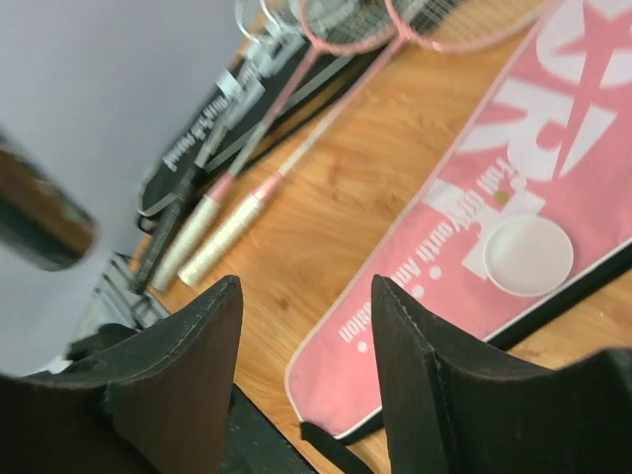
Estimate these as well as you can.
farther from camera: the spot at (60, 168) or the spot at (436, 65)?
spot at (60, 168)
What's the distance from my viewpoint to the spot at (118, 317) in mm? Leave out the unit.
695
Who's farther from the camera here, the spot at (444, 216) or the spot at (160, 397)?
spot at (444, 216)
Is the spot at (211, 132) less than 440 mm away from where the picture was taken?
no
From the camera, how far is the spot at (224, 127) in mm? Leave out the unit.
642
What's the spatial distance between the spot at (444, 216) and the spot at (211, 132) in mm? Leave out the unit.
412
